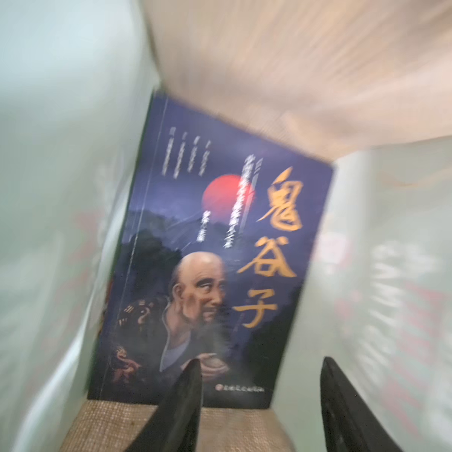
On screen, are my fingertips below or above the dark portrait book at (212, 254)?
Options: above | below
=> below
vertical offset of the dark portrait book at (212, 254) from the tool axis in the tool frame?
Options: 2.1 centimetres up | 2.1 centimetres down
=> 2.1 centimetres down
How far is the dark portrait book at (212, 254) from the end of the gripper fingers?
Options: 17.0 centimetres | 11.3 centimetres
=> 11.3 centimetres
